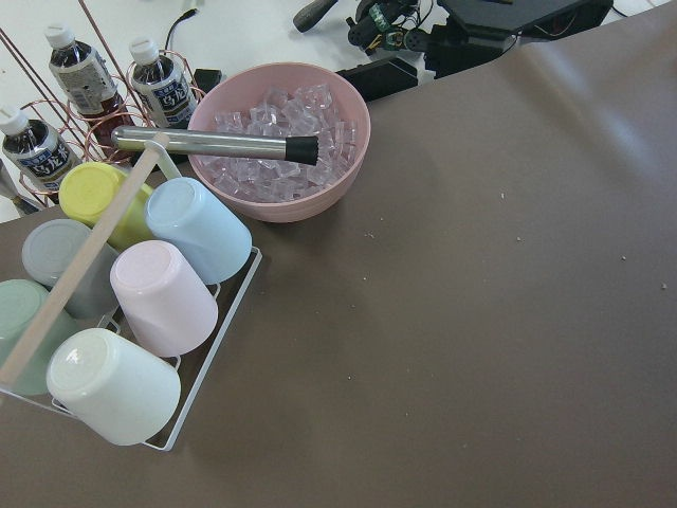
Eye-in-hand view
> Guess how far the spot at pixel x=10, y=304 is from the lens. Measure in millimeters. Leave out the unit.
377
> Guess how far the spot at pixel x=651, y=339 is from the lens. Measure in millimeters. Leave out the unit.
493
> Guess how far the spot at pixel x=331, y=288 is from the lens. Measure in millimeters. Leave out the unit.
536
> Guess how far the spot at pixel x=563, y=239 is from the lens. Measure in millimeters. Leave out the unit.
549
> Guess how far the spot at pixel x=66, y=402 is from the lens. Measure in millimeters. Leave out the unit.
339
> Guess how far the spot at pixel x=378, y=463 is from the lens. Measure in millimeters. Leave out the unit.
453
